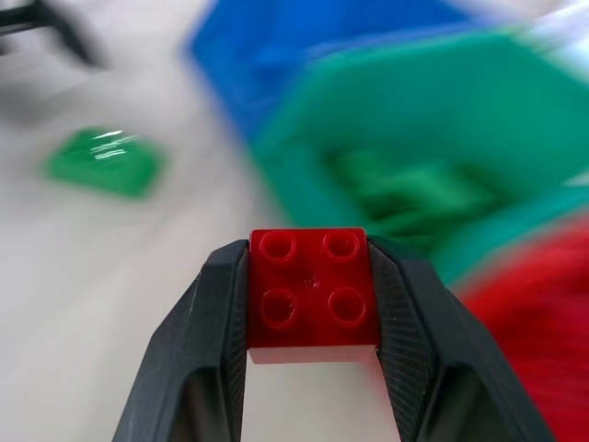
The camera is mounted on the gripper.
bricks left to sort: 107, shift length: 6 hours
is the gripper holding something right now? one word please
yes
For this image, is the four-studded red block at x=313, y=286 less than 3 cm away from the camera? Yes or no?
No
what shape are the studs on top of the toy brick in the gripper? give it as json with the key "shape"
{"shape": "round"}
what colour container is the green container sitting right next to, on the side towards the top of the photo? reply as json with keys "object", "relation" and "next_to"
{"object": "green container", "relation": "next to", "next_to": "blue container"}
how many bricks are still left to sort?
107 bricks left
